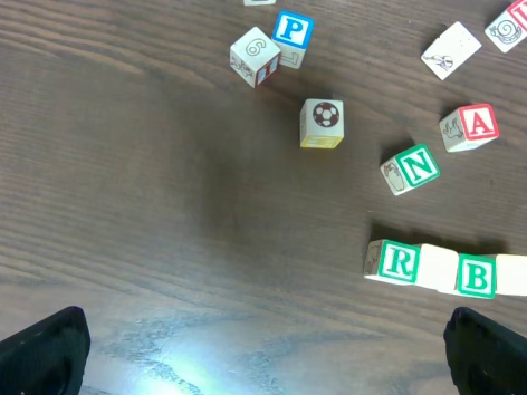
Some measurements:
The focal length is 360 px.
Ignoring left-right and up-down, how far ahead of the fingers along the approach axis is the blue-lettered cube near (295, 23)? Use mm. No need to be exact.
Answer:
About 260 mm.
To line the hand up with the blue-lettered cube near (295, 23), how far left or right, and how far up or down? Use mm. No need to be exact.
Answer:
About 26 mm right and 72 mm up.
How far vertically does the block near (255, 56) sit from the gripper's forward line, in the gripper's own frame? Use mm. No need to be exact.
Answer:
Moving 49 mm up aligns it.
